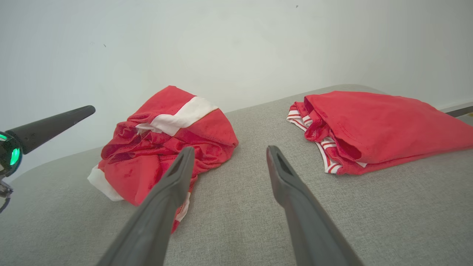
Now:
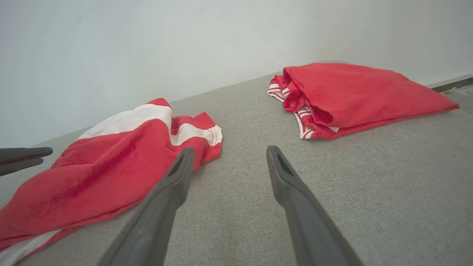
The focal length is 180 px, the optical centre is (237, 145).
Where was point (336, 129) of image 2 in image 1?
[364, 164]
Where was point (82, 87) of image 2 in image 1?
[105, 106]
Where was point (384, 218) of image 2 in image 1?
out of view
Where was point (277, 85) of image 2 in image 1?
[297, 112]
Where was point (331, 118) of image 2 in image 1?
[359, 154]
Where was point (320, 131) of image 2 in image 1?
[347, 166]
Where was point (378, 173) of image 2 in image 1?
[412, 216]
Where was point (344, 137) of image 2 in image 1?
[373, 173]
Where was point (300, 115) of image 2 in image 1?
[323, 146]
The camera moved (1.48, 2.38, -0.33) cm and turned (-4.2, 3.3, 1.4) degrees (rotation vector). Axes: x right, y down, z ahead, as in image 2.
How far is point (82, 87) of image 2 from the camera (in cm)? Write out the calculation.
In image 1: (105, 106)
Lens distortion: small
With the camera's turn undone = (105, 106) rotated by (4.2, -3.3, -1.4) degrees = (84, 93)
Parallax in y = 93 - 87 = 6 px, too small to triangulate
Estimated depth ≈ 56.2 cm
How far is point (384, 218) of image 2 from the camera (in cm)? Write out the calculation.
In image 1: out of view, so can't triangulate
Estimated depth ≈ 15.8 cm
